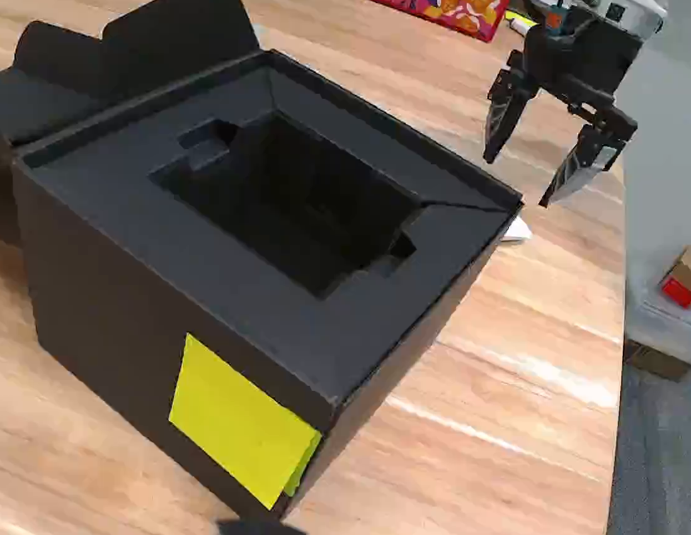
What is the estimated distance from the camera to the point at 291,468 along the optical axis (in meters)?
0.297

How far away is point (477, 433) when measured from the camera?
45.7 cm

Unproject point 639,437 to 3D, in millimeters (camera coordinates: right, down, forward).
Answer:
(774, 424, 1577)

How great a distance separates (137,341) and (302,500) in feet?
0.494

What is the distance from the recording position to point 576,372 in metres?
0.539

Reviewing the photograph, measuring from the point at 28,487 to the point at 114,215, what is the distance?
0.173m

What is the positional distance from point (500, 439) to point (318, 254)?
0.195 metres

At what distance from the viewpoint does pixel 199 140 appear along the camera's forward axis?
38.5cm

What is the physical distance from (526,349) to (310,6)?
25.51 inches

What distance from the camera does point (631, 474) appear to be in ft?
4.850

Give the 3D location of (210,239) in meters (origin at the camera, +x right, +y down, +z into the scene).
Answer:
(-0.067, -0.016, 0.311)

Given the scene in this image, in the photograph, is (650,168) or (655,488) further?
(650,168)

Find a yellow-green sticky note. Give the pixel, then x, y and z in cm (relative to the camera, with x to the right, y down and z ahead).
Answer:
(240,432), at (-5.2, 8.3, 30.5)

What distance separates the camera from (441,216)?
38.2 cm

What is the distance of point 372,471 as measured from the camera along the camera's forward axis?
407 millimetres

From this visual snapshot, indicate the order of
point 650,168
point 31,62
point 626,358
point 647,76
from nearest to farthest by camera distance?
point 31,62 < point 647,76 < point 650,168 < point 626,358

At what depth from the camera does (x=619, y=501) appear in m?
1.411

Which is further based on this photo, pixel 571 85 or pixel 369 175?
pixel 571 85
